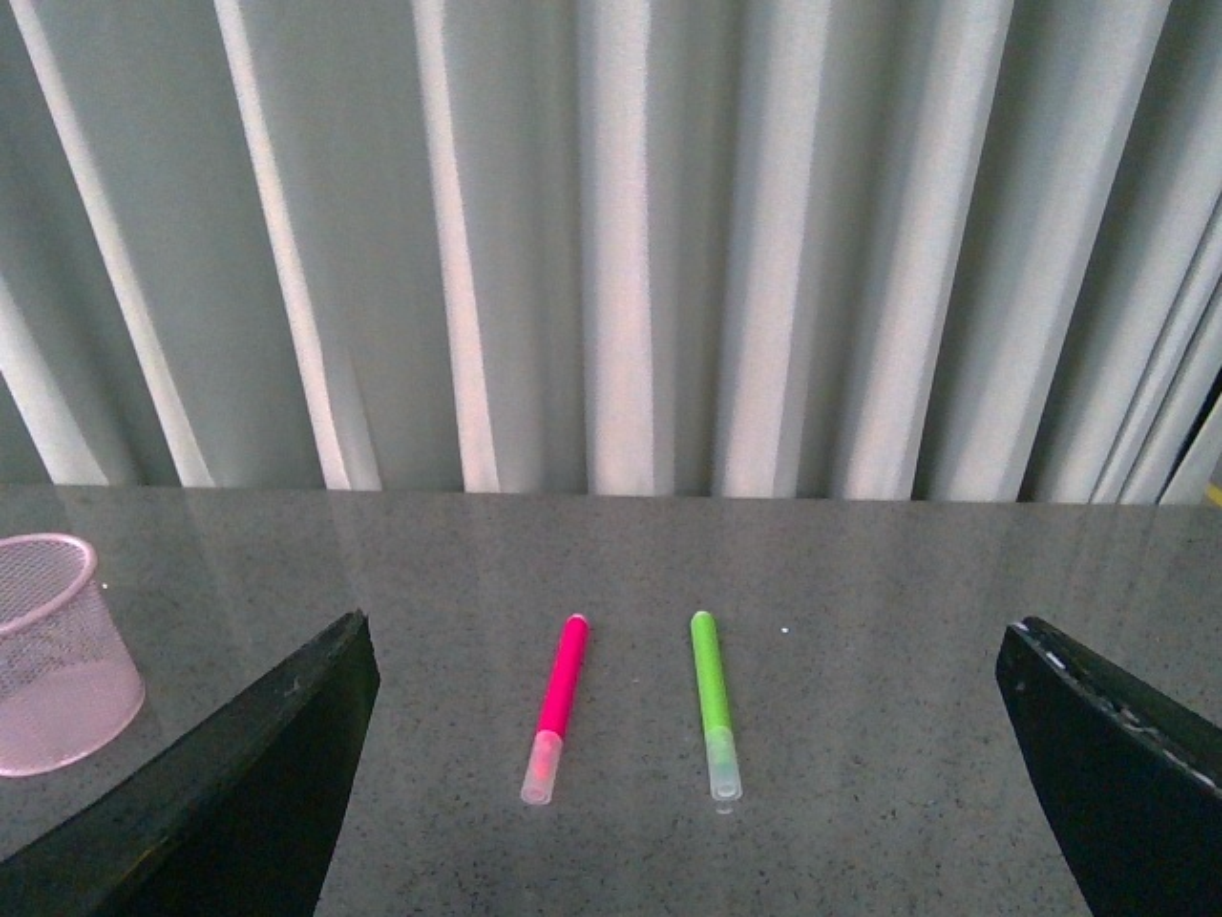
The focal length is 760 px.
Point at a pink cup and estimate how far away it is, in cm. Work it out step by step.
Pixel: (69, 679)
Edges: (72, 537), (72, 761)
Size in the image = 761 − 537 = 224 px
Actual size ≈ 12.2 cm
Distance = focal length × actual size ÷ size in the image = 760 × 12.2 ÷ 224 = 41.4 cm
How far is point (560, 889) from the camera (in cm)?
35.0
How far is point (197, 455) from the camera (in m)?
0.663
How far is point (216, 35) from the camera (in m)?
0.523
